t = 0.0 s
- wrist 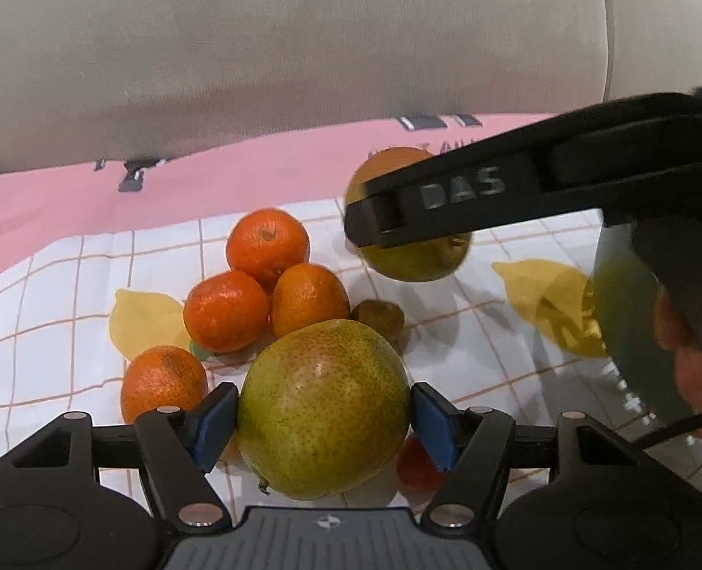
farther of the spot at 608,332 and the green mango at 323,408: the spot at 608,332
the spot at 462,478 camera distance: 2.8 inches
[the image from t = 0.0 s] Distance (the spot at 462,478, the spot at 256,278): 6.6 inches
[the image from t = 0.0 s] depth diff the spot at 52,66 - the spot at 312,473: 6.6 inches
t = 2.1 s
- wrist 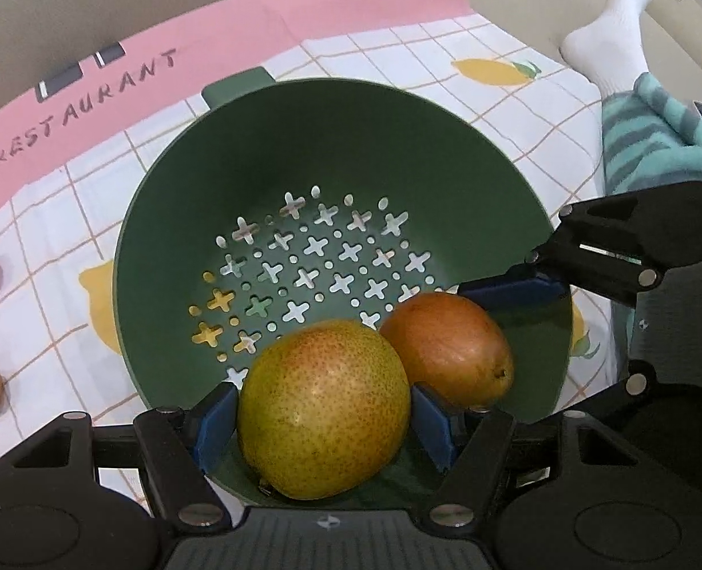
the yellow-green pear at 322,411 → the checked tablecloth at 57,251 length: 8.0 inches
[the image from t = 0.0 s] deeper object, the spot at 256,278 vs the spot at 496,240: the spot at 496,240
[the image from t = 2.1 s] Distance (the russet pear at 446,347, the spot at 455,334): 0.3 inches
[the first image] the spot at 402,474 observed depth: 6.8 inches
